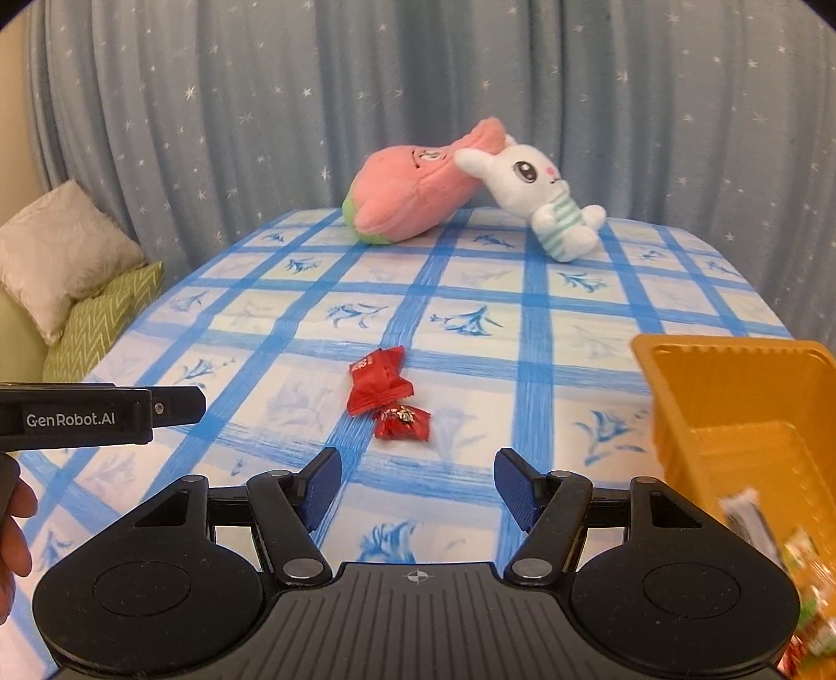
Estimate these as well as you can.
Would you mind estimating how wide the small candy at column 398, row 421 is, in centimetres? approx. 2.2 cm
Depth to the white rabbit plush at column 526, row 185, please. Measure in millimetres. approx. 383 mm
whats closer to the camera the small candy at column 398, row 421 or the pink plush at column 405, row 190 the small candy
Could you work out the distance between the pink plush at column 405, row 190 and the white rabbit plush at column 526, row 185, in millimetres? approx. 142 mm
